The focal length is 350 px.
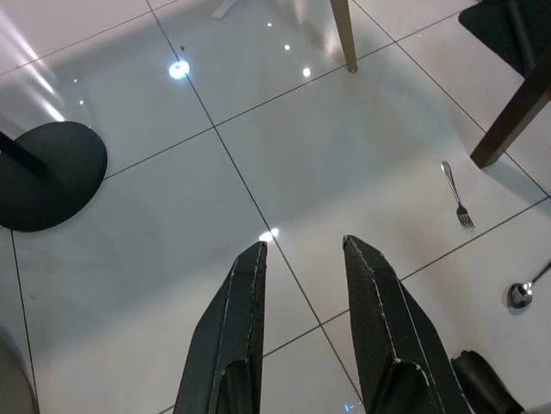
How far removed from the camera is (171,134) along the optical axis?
901 millimetres

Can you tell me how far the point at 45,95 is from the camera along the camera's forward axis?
3.323ft

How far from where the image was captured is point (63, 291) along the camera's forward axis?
78.5cm

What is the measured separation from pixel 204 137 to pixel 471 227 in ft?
2.102

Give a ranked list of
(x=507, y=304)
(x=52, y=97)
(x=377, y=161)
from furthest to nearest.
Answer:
(x=52, y=97), (x=377, y=161), (x=507, y=304)

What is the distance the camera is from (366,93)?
88.9 centimetres

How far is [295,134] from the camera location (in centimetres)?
86.3

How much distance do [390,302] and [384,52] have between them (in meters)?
0.995

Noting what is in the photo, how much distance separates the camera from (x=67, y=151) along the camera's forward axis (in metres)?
0.889

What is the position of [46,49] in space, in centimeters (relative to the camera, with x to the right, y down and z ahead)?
(-72.4, -48.4, 110.1)

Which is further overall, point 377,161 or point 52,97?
point 52,97

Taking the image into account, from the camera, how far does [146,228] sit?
2.668ft

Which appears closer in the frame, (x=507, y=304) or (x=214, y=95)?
(x=507, y=304)

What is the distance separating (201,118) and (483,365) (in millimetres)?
804

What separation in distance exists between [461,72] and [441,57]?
7.0 cm

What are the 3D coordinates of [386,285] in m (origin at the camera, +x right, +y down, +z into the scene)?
(0.026, 0.019, 0.083)

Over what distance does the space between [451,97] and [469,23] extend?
0.859ft

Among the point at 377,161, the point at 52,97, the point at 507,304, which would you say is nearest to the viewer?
the point at 507,304

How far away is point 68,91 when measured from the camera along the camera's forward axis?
1.007 meters

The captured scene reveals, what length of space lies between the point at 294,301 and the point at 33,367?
549mm

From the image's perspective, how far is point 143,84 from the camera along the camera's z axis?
985 mm

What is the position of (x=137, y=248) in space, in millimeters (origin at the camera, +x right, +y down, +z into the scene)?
(-319, 101, 802)

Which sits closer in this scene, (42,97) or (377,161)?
(377,161)
